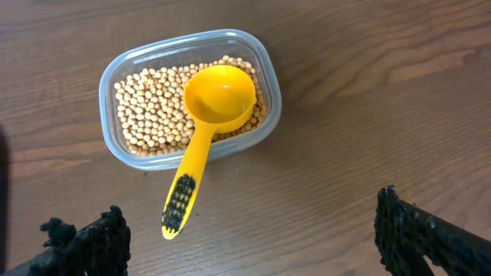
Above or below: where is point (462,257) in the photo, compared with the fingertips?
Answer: below
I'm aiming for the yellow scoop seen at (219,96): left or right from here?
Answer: left
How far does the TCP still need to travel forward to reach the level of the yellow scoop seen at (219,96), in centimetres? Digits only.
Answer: 16.7
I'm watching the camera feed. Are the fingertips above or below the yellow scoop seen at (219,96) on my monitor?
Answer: below
